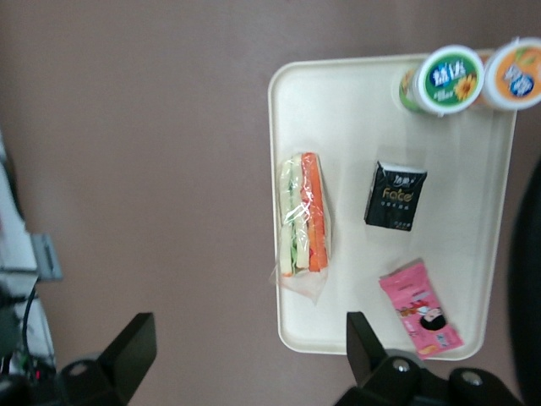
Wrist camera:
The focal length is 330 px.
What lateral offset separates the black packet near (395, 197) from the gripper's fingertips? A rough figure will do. right: 144 millimetres
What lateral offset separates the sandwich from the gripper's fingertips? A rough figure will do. right: 42 millimetres
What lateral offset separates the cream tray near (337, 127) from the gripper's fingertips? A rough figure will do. right: 83 millimetres
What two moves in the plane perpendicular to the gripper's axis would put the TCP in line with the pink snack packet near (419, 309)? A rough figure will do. right: 182 millimetres, down: 101 millimetres
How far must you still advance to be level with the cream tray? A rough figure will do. 242 millimetres
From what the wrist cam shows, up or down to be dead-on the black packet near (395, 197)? up
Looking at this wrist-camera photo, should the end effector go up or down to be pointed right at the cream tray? up
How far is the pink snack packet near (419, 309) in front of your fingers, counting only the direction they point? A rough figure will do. 220 millimetres
